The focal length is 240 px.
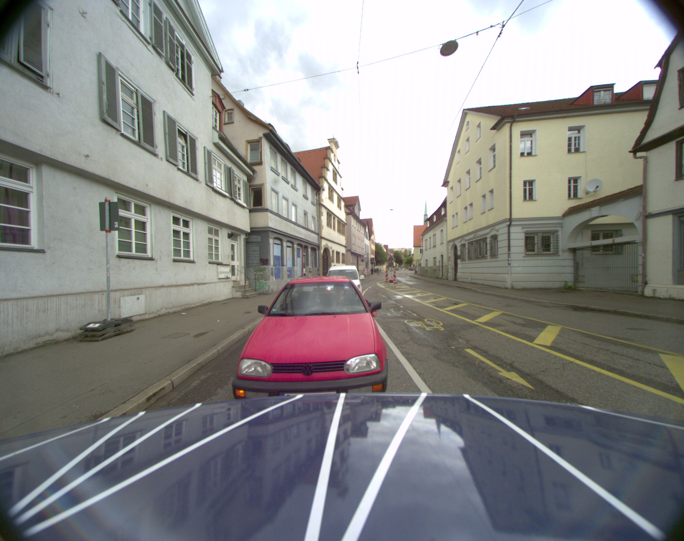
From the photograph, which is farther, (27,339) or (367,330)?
(27,339)

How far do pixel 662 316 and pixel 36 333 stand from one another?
1584 centimetres

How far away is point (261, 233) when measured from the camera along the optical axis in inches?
557

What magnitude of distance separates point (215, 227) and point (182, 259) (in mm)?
2484

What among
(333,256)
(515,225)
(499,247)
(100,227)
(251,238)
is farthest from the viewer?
(333,256)

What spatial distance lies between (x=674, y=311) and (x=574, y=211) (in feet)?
27.4

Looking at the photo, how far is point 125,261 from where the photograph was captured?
642 centimetres

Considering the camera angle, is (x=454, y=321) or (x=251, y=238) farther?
(x=251, y=238)

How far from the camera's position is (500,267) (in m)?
16.5

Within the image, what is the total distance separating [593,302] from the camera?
1045 centimetres

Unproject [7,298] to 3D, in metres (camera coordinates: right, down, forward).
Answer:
(-5.79, 0.43, 4.14)

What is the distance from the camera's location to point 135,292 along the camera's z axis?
6641mm

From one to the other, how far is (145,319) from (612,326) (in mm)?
13125

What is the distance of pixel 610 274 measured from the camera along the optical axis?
14.8 metres

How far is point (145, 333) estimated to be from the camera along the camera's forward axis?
19.7 feet

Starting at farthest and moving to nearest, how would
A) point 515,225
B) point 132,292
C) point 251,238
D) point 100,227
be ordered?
point 515,225
point 251,238
point 132,292
point 100,227

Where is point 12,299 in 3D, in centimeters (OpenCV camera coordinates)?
(-577, 46, 419)

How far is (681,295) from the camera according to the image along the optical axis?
925 centimetres

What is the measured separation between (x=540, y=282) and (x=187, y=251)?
19419 mm

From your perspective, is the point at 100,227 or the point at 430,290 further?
the point at 430,290

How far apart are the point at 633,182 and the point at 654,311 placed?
11.2m

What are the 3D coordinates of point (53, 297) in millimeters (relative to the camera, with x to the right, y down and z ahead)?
(-5764, 471, 4773)

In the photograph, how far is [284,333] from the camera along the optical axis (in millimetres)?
3047
